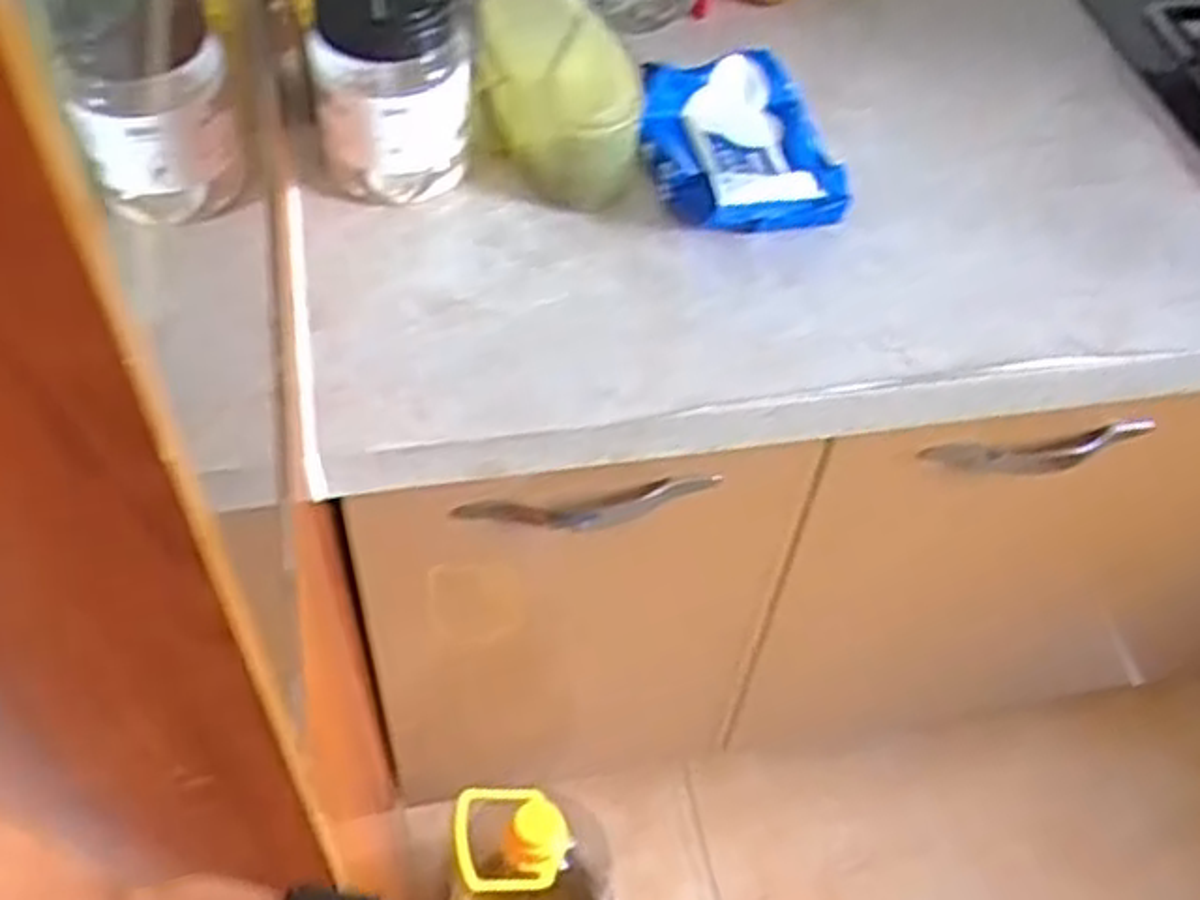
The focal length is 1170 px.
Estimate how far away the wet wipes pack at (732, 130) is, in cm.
92.1
